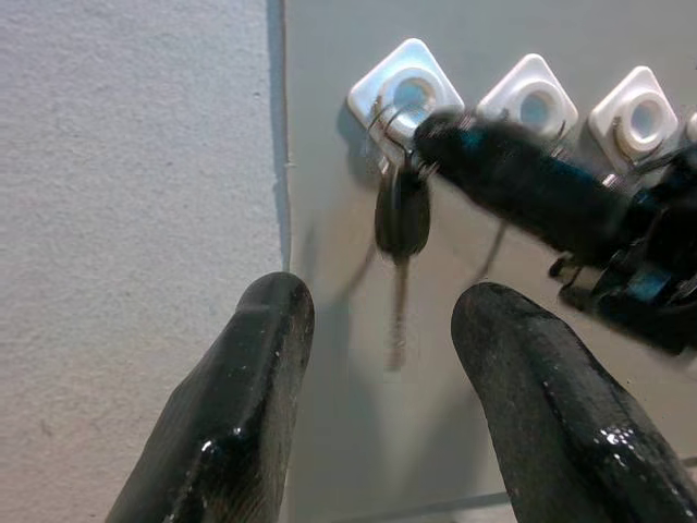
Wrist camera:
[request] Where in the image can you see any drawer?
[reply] Not in view
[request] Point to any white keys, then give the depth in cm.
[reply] White keys not found
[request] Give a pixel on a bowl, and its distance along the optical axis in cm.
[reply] Not found
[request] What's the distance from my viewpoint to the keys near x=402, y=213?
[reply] 16.4 cm
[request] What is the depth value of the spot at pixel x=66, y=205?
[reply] 16.8 cm
